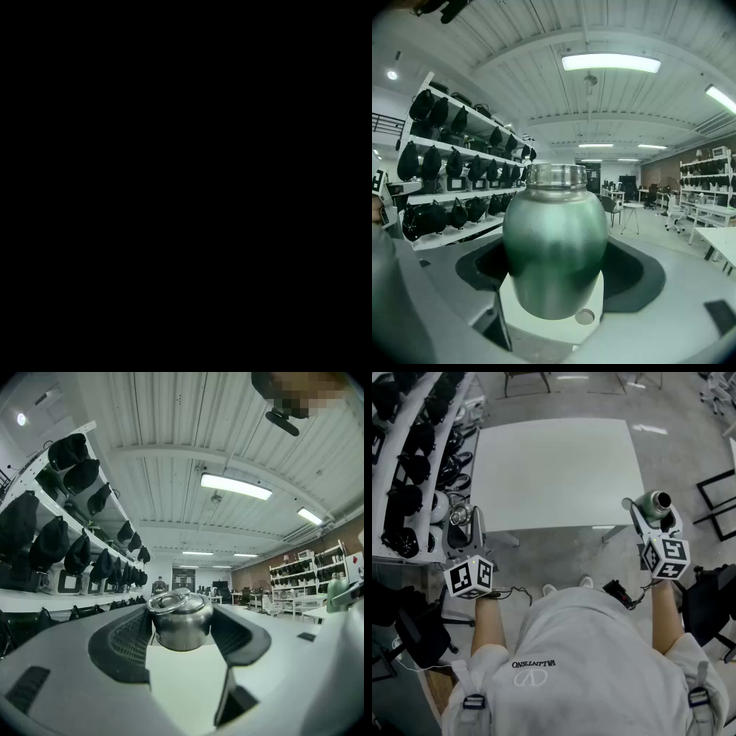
Now find how far the surface at (227,569) is from the surface at (127,520). (Unit: feet)
=> Somewhere around 18.5 ft.
In this picture, how far from the camera is the surface at (153,537)? (Unit: feet)
=> Maybe 12.5 ft.
Find the distance between the surface at (127,520) and the camera. (Unit: feet)
=> Approximately 3.4 ft.
